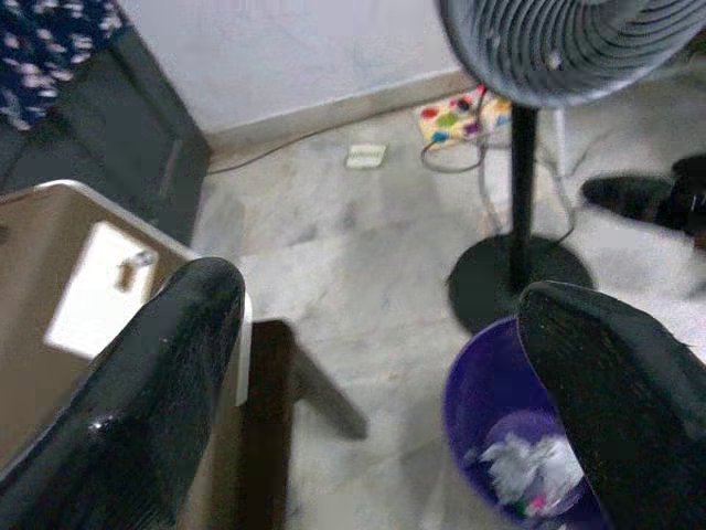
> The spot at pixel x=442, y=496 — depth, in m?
Maybe 0.772m.
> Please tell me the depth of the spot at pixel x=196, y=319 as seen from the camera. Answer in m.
Somewhere near 0.073m.
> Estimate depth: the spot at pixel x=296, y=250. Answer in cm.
I'd estimate 114.0cm.
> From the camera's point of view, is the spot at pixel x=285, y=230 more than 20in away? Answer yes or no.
Yes.
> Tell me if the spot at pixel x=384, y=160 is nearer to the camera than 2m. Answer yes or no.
Yes.
